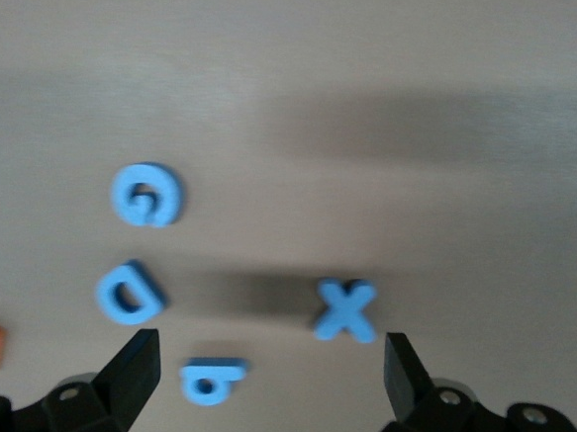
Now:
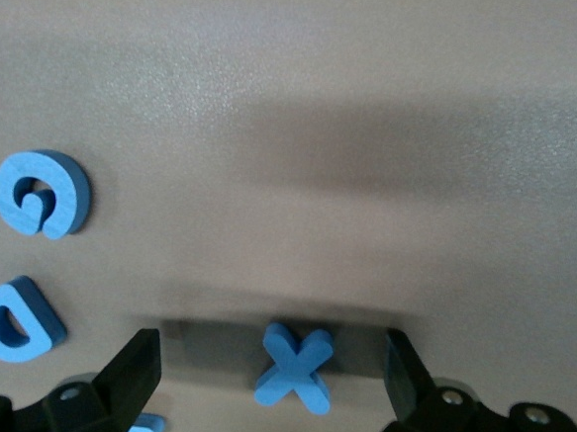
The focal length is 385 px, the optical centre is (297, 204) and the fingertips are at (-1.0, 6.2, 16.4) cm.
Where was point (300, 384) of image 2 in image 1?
[351, 322]
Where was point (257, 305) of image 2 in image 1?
[312, 263]
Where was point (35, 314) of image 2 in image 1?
[145, 287]
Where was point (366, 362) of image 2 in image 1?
[402, 300]
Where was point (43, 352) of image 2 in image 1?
[153, 315]
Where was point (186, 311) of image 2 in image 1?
[259, 274]
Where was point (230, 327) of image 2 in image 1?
[292, 282]
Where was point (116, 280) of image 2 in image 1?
[205, 256]
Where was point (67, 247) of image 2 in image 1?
[167, 233]
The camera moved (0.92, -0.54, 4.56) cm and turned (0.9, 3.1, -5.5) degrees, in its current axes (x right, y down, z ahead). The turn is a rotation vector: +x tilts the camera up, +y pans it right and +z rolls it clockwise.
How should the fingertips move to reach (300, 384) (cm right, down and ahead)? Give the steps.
Match in image 1: (351, 322)
Lens distortion: small
Corrected for the turn = (351, 322) rotated by (-0.9, -3.1, 5.5) degrees = (318, 332)
Disparity in y = 332 - 384 = -52 px
Pixels from centre = 332 - 204 = 128 px
Depth = (focal length * move down - pixels from centre * move ahead) / disparity = (385 * (-0.54) - 128 * 4.56) / (-52) = (-207.9 - 583.68) / (-52) = -791.58 / (-52) = 15.2 cm
Right of the camera = (x - centre x) * depth / focal length = (300 - 297) * 15.2 / 385 = 0.1 cm
Down from the camera = (y - centre y) * depth / focal length = (384 - 204) * 15.2 / 385 = 7.1 cm
From the fingertips = (right, down, depth) - fingertips = (0.1, 7.1, 15.2) - (-1.0, 6.2, 16.4) = (1.1, 0.9, -1.2) cm
Between the fingers? yes
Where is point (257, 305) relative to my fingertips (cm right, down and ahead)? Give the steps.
Match in image 1: (312, 263)
Lens distortion: small
Corrected for the turn = (312, 263) rotated by (-0.9, -3.1, 5.5) degrees = (285, 269)
Disparity in y = 269 - 305 = -36 px
Pixels from centre = 269 - 204 = 65 px
Depth = (focal length * move down - pixels from centre * move ahead) / disparity = (385 * (-0.54) - 65 * 4.56) / (-36) = (-207.9 - 296.4) / (-36) = -504.3 / (-36) = 14.0 cm
Right of the camera = (x - centre x) * depth / focal length = (257 - 297) * 14.0 / 385 = -1.5 cm
Down from the camera = (y - centre y) * depth / focal length = (305 - 204) * 14.0 / 385 = 3.7 cm
From the fingertips = (right, down, depth) - fingertips = (-1.5, 3.7, 14.0) - (-1.0, 6.2, 16.4) = (-0.5, -2.5, -2.4) cm
Between the fingers? no
